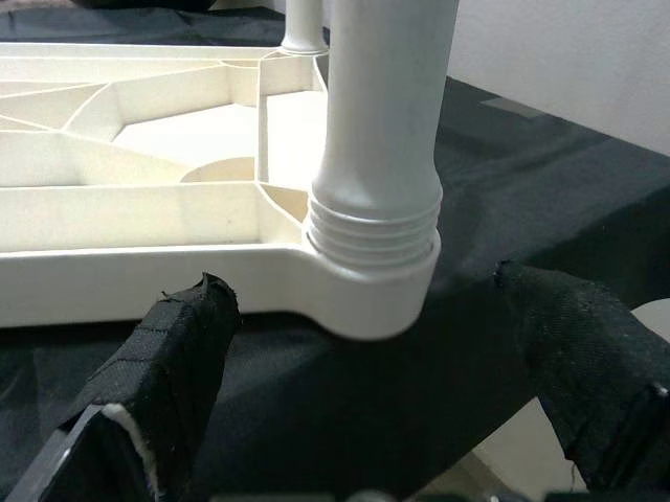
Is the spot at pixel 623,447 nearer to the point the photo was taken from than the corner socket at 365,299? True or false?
true

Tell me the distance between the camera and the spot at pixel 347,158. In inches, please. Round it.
6 in

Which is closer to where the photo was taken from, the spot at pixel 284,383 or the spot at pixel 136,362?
the spot at pixel 136,362

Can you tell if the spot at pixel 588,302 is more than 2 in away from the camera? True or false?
true

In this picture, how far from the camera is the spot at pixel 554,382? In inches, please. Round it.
3 in

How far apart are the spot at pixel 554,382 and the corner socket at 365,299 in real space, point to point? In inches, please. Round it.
3 in

